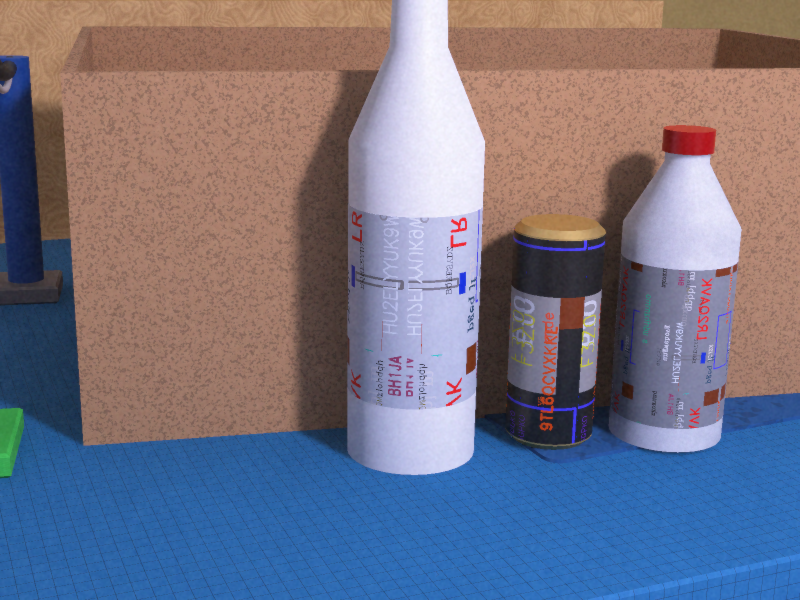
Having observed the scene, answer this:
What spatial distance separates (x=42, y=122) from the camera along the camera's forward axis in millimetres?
1227

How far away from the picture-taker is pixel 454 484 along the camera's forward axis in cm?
67.3

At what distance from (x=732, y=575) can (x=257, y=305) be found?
30.9cm

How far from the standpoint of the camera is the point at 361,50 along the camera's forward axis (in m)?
1.079

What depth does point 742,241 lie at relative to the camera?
0.775 meters

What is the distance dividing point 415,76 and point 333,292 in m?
0.151

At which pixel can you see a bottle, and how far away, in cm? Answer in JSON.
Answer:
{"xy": [675, 302], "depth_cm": 69.0}

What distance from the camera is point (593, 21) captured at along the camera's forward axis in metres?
1.441

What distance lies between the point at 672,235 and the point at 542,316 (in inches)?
3.41

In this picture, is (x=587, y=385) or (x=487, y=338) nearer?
(x=587, y=385)

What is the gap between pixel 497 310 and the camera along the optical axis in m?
0.750

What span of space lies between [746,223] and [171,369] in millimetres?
375

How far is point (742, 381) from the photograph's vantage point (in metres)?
0.804

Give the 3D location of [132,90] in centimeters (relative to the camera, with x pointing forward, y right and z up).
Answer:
(66.5, -14.9, 11.6)

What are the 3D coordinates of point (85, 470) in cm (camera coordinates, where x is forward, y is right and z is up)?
(68.2, -17.9, -9.7)

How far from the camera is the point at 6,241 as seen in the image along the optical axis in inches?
39.18

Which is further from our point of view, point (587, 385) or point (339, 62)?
point (339, 62)

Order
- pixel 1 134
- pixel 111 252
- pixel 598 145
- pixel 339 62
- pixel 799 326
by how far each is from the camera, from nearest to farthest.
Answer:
pixel 111 252
pixel 598 145
pixel 799 326
pixel 1 134
pixel 339 62
